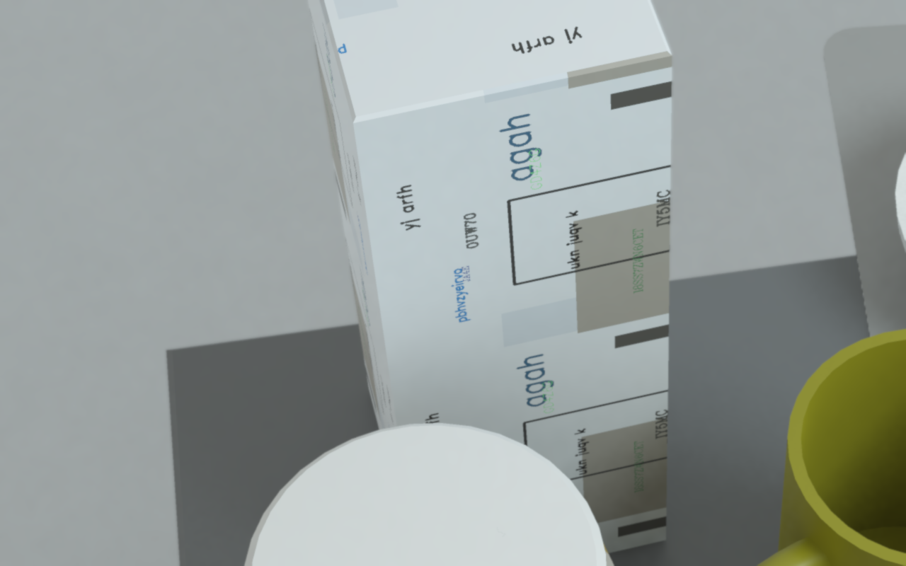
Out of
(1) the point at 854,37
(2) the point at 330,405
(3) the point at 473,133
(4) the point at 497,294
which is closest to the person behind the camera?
(3) the point at 473,133

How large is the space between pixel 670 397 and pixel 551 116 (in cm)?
18.4

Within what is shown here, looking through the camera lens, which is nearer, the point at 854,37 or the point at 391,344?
the point at 391,344

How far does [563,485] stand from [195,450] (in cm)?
16.9

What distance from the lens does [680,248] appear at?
6.163ft

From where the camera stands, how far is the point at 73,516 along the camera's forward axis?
1761 mm

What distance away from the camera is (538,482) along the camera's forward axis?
513 millimetres

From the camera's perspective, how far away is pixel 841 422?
0.573 metres

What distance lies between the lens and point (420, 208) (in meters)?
0.500

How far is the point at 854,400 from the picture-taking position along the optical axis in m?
0.568

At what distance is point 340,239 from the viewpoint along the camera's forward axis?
1906 mm

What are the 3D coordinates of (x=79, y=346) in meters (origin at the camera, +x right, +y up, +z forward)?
(-0.289, -0.049, 1.857)

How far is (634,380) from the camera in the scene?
56.6 centimetres

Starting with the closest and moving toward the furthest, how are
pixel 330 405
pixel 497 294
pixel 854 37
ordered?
pixel 497 294 → pixel 330 405 → pixel 854 37

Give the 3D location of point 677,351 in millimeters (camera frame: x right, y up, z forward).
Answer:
(62, -19, 663)

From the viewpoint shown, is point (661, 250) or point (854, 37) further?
point (854, 37)

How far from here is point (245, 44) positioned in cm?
204.5

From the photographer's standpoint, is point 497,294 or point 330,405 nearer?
point 497,294

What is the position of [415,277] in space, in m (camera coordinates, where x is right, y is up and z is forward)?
(-0.008, 0.001, 0.517)

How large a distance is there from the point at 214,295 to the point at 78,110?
0.239 meters

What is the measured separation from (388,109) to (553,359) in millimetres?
99

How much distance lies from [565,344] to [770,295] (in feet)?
0.460
